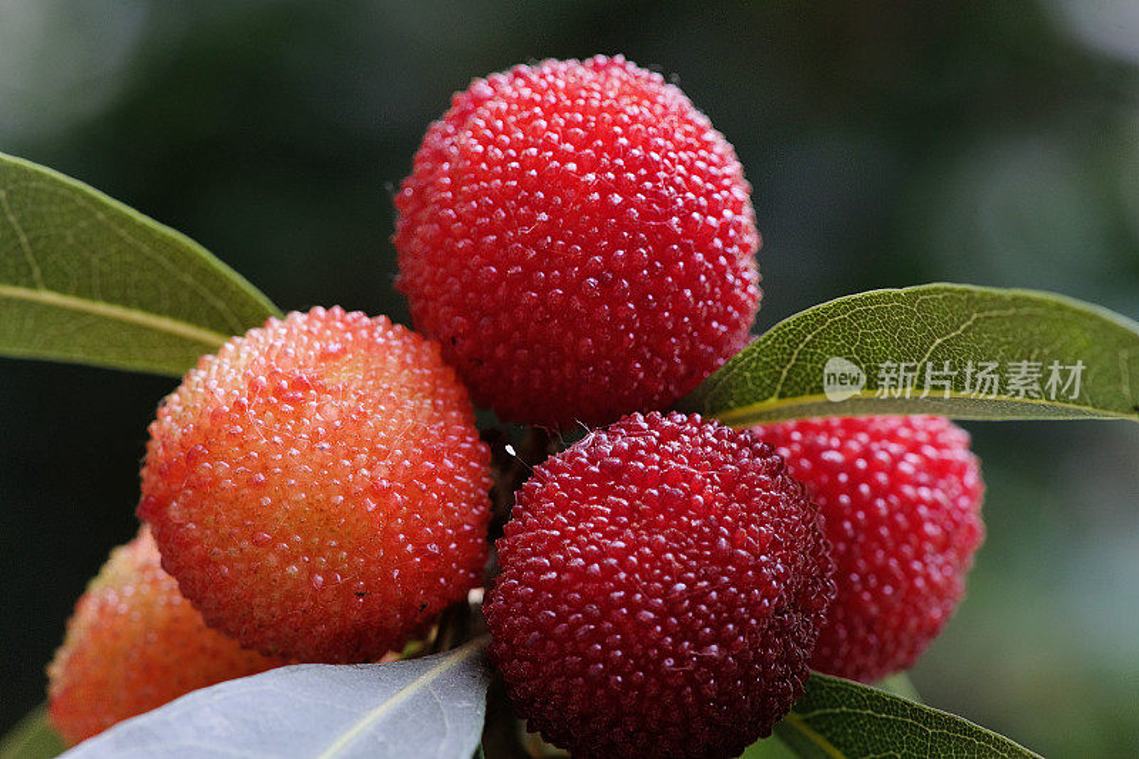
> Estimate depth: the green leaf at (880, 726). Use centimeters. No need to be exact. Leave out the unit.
11
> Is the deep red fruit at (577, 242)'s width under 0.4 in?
No.
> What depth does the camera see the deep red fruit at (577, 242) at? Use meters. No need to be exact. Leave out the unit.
0.11
